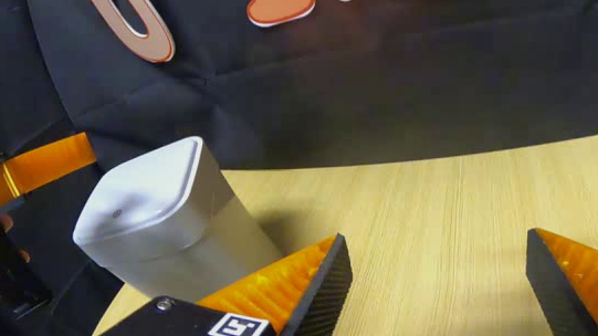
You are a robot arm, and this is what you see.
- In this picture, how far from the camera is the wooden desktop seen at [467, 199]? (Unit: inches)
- 21.4 inches.
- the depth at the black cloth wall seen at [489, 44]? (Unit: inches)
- 15.9 inches.
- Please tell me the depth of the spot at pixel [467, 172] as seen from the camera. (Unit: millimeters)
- 584 millimeters.
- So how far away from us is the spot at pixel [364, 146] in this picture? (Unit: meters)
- 0.673 meters.
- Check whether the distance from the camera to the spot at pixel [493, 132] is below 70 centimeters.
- Yes.
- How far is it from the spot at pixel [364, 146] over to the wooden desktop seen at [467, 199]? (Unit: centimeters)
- 22.8 centimeters.
